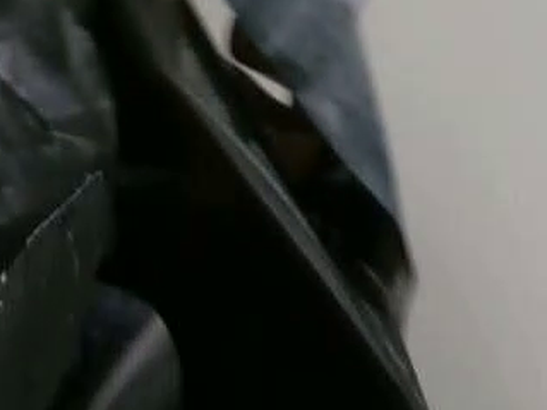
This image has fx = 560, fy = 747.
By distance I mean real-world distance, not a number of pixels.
dist point (448, 379) to point (403, 102) ... 14.1 cm
camera range to point (403, 102) ... 36.9 cm
point (455, 50) observed depth ... 36.8 cm
range to point (489, 290) ... 30.7 cm
front-most of point (448, 379), point (395, 23) ... point (448, 379)
distance camera to point (534, 328) ... 29.3 cm
distance from camera to point (477, 309) ... 30.6 cm
